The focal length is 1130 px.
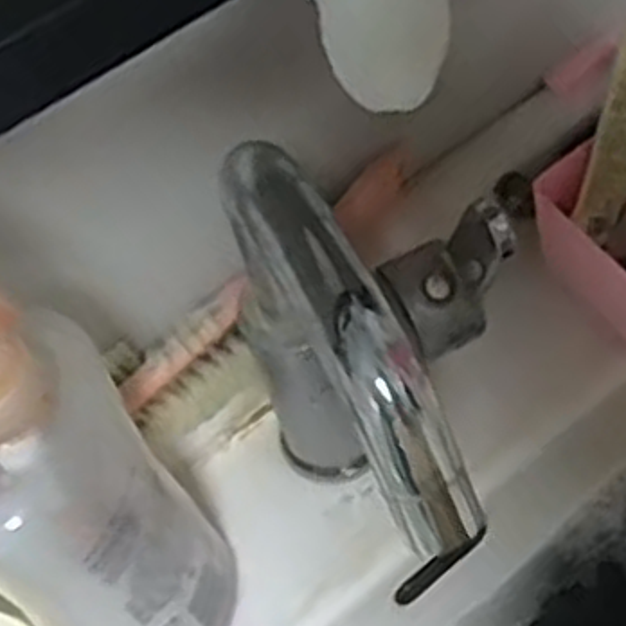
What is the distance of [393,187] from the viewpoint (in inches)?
20.67

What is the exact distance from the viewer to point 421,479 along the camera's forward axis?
11.91 inches

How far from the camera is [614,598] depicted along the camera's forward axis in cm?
53.7

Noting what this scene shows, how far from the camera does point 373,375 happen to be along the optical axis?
0.978ft

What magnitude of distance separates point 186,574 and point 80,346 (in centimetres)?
10.1

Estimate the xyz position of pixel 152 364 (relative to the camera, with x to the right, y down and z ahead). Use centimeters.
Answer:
(-6.2, 2.0, 45.5)

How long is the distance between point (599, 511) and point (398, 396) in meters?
0.297

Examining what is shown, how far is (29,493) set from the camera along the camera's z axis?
35.3cm

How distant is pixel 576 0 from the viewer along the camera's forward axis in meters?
0.618

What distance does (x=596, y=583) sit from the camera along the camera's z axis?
0.543 m

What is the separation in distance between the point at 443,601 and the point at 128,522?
21.8cm

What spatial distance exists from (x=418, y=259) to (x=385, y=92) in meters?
0.206

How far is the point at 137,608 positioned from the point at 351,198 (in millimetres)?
209

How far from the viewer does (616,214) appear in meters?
0.508

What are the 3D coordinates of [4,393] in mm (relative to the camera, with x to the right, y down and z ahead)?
(-86, 23, 332)

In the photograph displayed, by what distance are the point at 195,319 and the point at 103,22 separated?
0.224 metres

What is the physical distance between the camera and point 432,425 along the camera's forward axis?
0.303 metres

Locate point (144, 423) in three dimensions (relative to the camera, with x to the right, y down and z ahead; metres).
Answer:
(-0.065, 0.044, 0.459)
